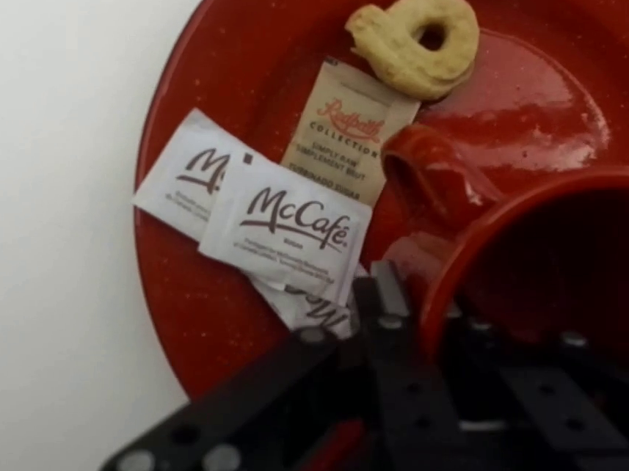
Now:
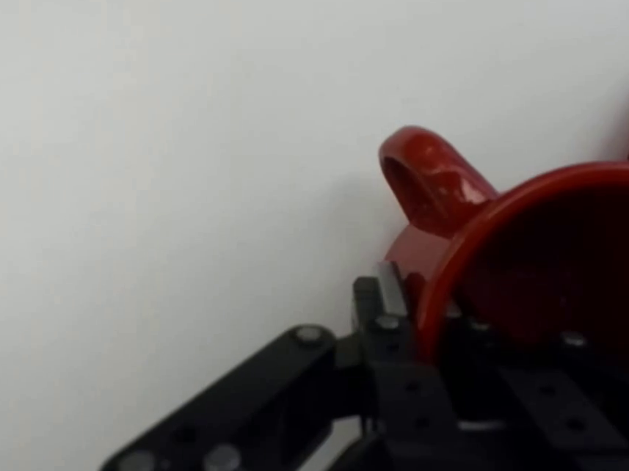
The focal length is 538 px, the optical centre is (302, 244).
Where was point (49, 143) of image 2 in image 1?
out of view
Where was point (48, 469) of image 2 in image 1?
out of view
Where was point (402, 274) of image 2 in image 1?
on the gripper
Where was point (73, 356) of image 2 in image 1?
out of view
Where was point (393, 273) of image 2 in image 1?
on the gripper
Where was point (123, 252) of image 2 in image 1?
out of view
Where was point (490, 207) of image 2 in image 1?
moved
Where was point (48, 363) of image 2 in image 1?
out of view
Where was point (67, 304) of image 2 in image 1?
out of view
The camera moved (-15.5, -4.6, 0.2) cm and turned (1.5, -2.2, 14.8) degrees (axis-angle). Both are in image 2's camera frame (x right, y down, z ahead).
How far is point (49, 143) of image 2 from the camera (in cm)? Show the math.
Same point in image 1: out of view, so can't triangulate
Estimated depth ≈ 19.9 cm
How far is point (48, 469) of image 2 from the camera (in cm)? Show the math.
Same point in image 1: out of view, so can't triangulate
Estimated depth ≈ 19.5 cm
